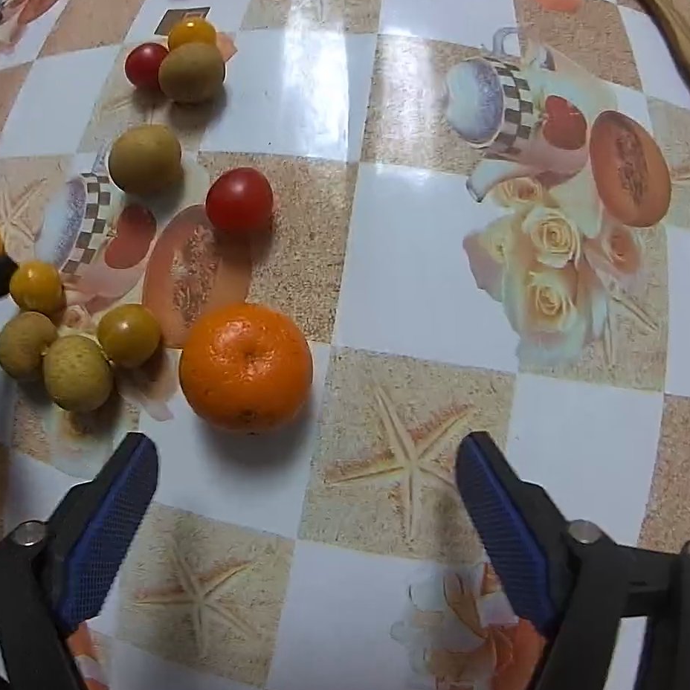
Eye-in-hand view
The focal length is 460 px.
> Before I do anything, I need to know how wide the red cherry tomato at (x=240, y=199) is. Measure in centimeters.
~2.2 centimeters.
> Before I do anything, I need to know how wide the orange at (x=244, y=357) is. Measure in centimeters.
~3.7 centimeters.
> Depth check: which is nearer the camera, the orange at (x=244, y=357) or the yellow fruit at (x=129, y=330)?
The orange.
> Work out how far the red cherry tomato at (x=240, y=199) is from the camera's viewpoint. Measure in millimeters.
~143 millimeters.
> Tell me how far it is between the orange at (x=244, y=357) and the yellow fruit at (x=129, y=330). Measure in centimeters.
~4.7 centimeters.
